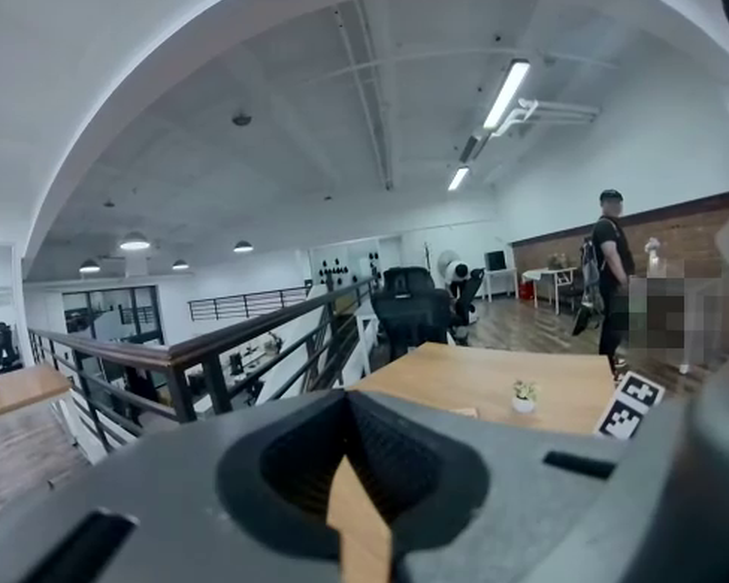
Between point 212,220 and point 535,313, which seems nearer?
point 535,313

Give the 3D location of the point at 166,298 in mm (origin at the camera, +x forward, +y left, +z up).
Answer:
(4891, 5439, -265)

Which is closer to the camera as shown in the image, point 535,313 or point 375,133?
point 375,133

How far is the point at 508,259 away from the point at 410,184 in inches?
119.11

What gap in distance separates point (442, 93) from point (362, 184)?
293.1cm

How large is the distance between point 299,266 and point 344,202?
188.1cm

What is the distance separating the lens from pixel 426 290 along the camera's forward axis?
1309 mm

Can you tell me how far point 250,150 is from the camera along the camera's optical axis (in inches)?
118.15

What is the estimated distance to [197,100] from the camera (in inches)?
67.75

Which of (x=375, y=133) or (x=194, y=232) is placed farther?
(x=194, y=232)

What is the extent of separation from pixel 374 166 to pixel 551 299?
449.2cm

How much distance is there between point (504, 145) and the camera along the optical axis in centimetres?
339.8

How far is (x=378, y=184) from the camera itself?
16.562 feet

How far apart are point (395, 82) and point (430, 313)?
2716 millimetres

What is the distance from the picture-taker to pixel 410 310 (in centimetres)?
138.8

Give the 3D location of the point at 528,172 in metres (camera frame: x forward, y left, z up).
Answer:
(3.716, -3.379, 2.345)

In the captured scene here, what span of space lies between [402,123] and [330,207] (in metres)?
2.610

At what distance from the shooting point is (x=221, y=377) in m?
0.680

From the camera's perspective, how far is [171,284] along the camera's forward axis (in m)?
4.935

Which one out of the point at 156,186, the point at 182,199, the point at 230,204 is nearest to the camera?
the point at 156,186

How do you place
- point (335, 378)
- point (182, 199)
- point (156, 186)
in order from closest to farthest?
point (335, 378), point (156, 186), point (182, 199)

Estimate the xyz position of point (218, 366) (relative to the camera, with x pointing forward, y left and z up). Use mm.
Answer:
(677, 503, -273)

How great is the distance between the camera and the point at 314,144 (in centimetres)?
324.7
